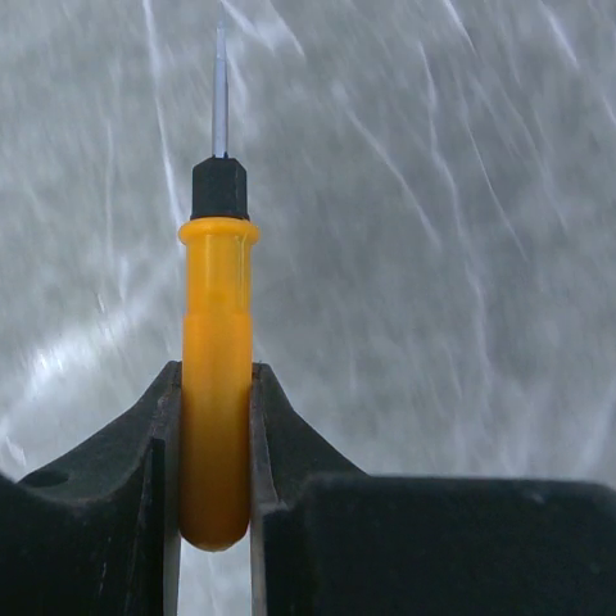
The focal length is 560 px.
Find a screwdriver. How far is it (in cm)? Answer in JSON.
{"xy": [218, 234], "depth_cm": 12.8}
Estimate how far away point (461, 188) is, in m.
0.196
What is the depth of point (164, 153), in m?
0.196
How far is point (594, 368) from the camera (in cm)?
20.2
